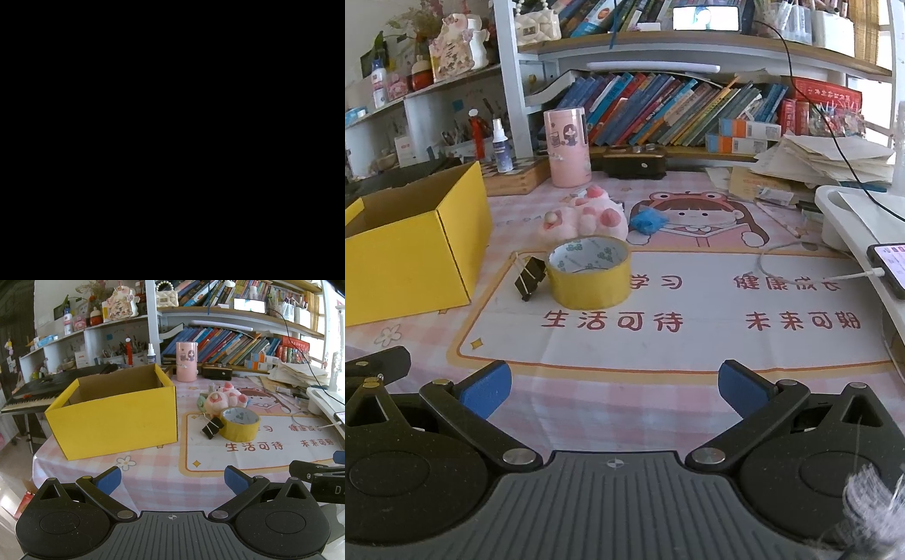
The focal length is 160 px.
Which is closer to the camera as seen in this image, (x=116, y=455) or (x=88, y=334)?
(x=116, y=455)

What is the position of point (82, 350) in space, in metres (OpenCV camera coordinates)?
(-0.567, -0.488, 0.806)

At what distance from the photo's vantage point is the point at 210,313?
2.120ft

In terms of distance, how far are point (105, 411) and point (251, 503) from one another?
242mm

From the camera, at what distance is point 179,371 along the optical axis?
2.018 ft

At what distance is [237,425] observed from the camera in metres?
0.297

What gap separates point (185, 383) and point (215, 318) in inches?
18.11

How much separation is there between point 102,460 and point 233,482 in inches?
9.78

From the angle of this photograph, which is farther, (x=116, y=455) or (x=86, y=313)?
(x=86, y=313)

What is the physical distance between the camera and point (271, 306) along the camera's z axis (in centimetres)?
50.8

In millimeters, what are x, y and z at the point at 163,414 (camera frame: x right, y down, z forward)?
(-18, -24, 279)

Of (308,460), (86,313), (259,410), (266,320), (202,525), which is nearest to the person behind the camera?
(202,525)

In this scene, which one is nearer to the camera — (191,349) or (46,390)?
(191,349)

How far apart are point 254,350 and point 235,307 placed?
24.3cm

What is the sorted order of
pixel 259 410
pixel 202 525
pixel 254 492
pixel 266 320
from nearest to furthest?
1. pixel 202 525
2. pixel 254 492
3. pixel 259 410
4. pixel 266 320

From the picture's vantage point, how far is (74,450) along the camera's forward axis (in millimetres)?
270

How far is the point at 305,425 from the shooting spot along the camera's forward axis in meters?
0.349

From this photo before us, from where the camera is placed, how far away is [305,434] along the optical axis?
1.032 feet

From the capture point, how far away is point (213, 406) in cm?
35.4

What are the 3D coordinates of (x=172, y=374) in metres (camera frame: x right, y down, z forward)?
(-0.005, -0.246, 0.705)

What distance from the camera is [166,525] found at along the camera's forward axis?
54 millimetres

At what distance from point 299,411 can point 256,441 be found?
0.273m

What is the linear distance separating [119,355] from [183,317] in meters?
0.441
